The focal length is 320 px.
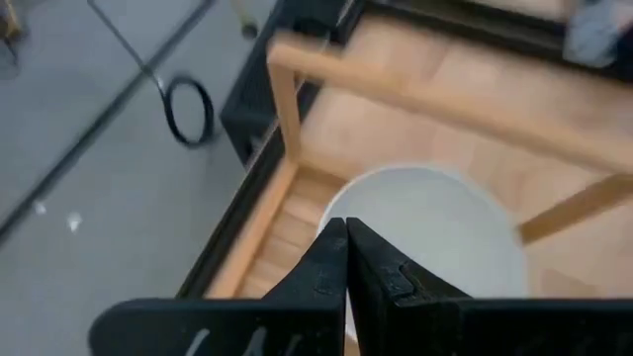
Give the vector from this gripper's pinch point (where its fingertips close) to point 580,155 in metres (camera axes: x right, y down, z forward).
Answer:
(0.148, -0.035, 0.083)

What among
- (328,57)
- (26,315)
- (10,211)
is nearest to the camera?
(328,57)

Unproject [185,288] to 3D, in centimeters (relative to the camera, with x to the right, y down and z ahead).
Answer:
(-12.6, 10.1, 30.0)

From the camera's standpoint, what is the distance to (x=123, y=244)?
1.200m

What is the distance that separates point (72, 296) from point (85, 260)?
126 mm

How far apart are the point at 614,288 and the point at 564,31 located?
337 millimetres

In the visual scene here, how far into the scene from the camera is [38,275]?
116.2cm

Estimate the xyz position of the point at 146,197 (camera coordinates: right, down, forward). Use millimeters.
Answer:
(-691, 64, 1277)

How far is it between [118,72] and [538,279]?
1849 millimetres

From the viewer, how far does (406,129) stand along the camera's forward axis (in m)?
0.394

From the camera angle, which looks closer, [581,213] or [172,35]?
[581,213]

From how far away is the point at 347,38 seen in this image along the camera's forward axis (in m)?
0.455

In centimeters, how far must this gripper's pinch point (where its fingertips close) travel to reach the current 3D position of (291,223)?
23.3

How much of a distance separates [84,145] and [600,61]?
1708 millimetres

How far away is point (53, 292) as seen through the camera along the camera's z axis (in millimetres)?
1134

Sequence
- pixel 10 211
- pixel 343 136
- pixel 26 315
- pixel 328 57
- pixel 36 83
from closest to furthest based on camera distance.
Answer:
pixel 328 57
pixel 343 136
pixel 26 315
pixel 10 211
pixel 36 83

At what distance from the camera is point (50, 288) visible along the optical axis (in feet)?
3.739

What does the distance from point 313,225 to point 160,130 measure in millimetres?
1306

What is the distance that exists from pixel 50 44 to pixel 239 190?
6.587ft

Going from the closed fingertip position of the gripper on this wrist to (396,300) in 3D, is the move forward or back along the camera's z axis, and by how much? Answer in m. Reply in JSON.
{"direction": "back", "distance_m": 0.051}

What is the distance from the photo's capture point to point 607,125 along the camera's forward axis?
0.388m

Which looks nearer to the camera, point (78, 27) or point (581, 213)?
point (581, 213)

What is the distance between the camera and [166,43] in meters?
1.635

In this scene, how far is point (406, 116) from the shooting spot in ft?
1.318

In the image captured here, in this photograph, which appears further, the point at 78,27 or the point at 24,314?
the point at 78,27

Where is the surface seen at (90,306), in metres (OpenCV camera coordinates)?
(-0.802, 0.438, 1.111)

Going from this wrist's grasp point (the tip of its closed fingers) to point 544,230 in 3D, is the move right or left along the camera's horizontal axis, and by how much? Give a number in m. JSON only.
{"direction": "right", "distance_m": 0.179}
